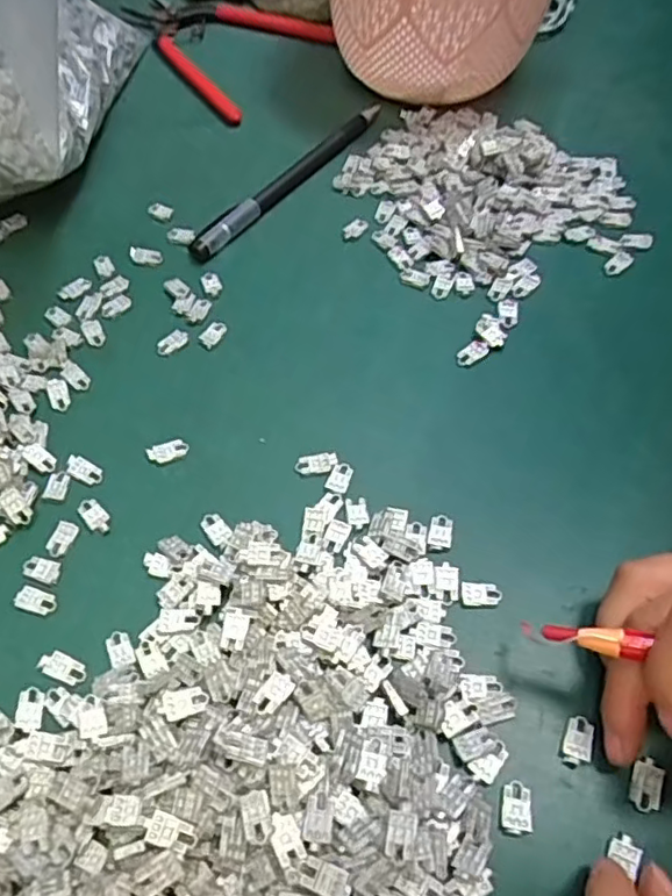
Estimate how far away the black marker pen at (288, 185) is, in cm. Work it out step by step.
Edge pixels: (191, 257), (380, 107)
Actual size across the line of sight ≈ 12.9 cm
Size in pixels = √((380 − 191)² + (257 − 107)²) = 241 px
Focal length ≈ 680 px
Depth = focal length × actual size ÷ size in pixels = 680 × 12.9 ÷ 241 = 36.4 cm
